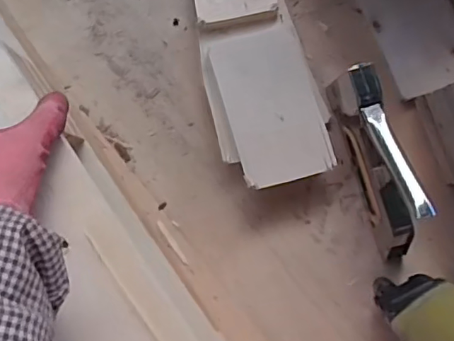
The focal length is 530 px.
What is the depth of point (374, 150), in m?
0.456
